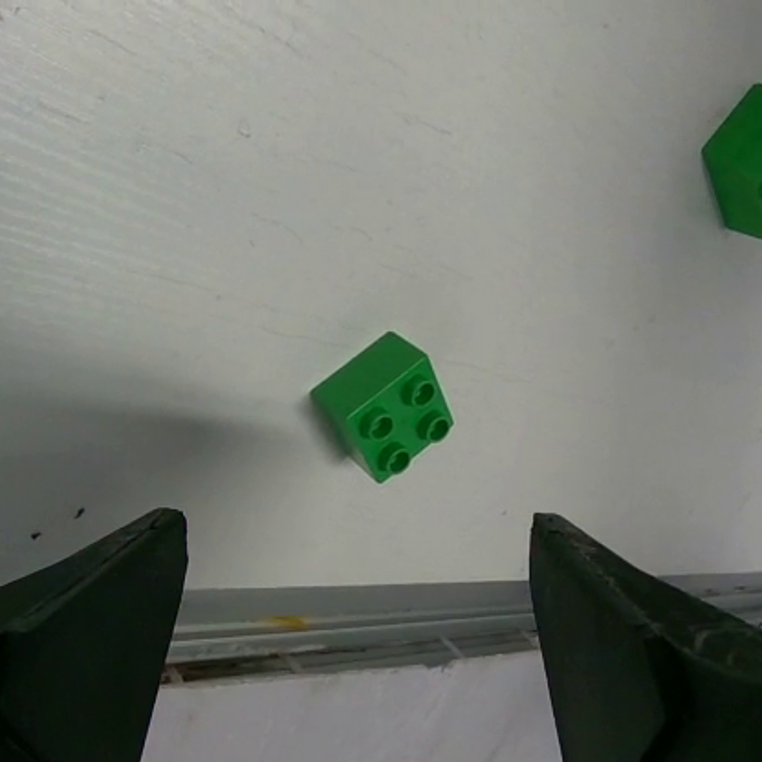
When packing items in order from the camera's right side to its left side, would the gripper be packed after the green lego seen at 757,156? Yes
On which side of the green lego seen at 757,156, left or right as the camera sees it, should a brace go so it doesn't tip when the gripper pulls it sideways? Left
